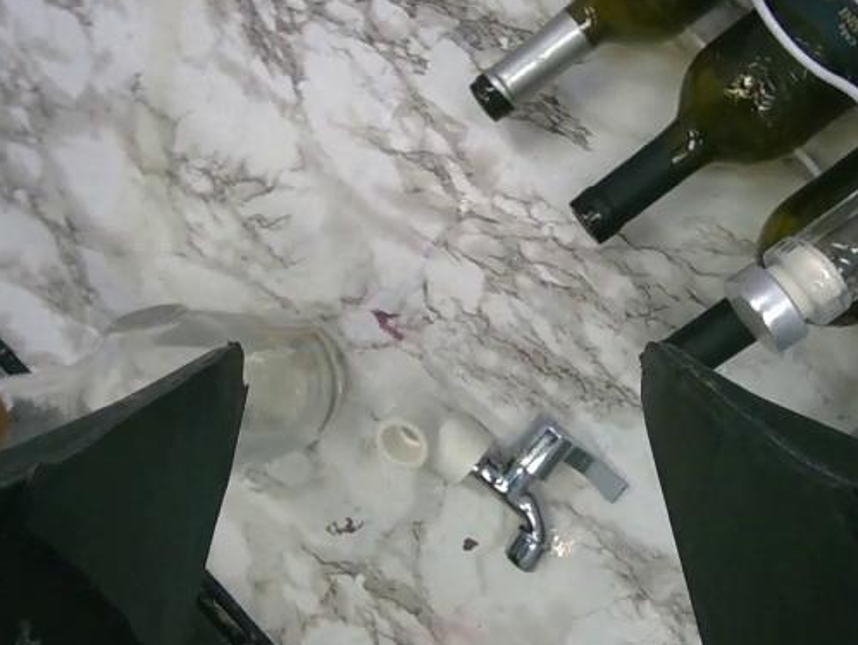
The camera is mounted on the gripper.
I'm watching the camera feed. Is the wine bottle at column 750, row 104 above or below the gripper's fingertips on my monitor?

above

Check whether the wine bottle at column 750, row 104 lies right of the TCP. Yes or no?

yes

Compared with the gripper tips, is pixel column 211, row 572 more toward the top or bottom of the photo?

bottom

